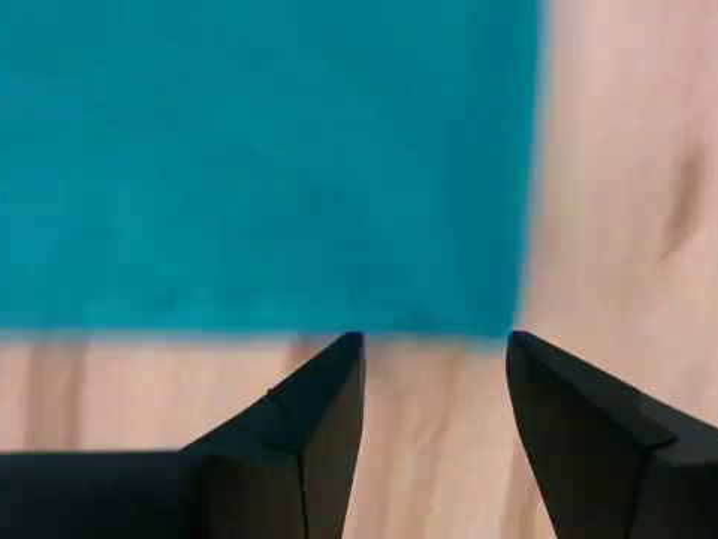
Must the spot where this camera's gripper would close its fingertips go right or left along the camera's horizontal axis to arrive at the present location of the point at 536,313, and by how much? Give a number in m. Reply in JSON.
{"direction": "right", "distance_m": 0.055}

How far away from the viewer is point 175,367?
188 millimetres

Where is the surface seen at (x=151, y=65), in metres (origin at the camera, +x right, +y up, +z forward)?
(-0.074, 0.074, 0.181)

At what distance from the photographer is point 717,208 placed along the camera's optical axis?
19.7cm

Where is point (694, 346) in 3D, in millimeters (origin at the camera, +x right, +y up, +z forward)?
(148, -34, 200)

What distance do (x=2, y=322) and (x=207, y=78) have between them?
115 millimetres

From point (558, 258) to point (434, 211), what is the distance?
0.184 ft

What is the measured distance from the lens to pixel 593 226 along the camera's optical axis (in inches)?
7.66

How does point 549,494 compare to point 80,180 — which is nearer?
point 549,494

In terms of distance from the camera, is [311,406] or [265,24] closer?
[311,406]

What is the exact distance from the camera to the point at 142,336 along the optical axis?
0.611ft

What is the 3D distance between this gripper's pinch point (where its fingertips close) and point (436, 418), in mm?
97

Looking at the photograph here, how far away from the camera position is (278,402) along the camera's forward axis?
0.237ft

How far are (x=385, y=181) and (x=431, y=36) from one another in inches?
2.31

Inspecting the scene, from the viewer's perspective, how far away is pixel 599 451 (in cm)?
6.6

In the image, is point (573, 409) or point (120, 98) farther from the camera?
point (120, 98)

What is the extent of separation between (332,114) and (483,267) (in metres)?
0.083

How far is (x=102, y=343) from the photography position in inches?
7.32

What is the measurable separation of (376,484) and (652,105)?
0.640ft

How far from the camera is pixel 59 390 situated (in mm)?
186

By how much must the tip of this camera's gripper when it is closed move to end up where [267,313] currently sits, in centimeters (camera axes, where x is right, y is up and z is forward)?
(-5.3, 0.3, 8.0)

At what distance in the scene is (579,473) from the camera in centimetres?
7.2

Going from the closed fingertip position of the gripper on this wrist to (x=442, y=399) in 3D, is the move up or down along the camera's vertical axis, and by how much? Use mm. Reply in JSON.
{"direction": "down", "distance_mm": 33}

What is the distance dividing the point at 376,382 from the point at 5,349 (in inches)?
5.36

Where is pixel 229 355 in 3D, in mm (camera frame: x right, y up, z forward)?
(-49, -33, 189)
